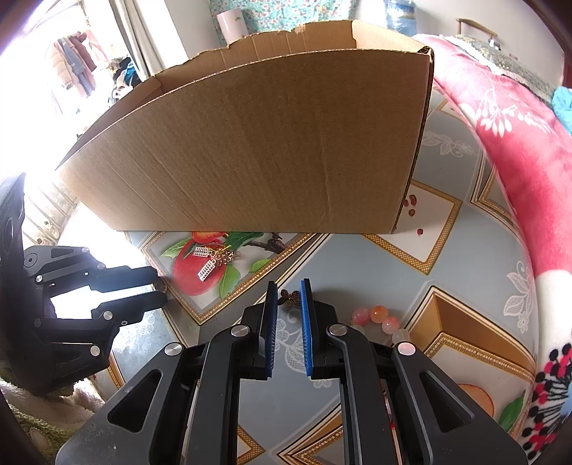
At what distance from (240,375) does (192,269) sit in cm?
10.8

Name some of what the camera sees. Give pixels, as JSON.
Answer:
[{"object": "pink flowered blanket", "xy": [518, 142]}]

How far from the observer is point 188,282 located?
0.15 metres

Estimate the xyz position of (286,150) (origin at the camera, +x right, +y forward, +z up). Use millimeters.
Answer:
(-3, 88, 36)

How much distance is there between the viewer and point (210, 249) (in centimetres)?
15.9

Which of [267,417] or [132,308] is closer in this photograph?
[267,417]

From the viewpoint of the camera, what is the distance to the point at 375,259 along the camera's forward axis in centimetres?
13.0

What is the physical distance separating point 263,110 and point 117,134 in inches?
3.20

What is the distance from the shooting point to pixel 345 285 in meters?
0.13

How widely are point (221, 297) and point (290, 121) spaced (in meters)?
0.12

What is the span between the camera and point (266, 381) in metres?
0.10

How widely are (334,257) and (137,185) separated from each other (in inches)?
5.59

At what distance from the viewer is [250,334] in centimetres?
7.7

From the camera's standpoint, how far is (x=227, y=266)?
15.0 cm

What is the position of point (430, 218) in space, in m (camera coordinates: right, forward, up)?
(0.097, 0.132, 0.012)

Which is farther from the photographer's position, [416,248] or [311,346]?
[416,248]

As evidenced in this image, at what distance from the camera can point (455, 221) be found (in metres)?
0.12

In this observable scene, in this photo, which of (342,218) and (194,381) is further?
(342,218)
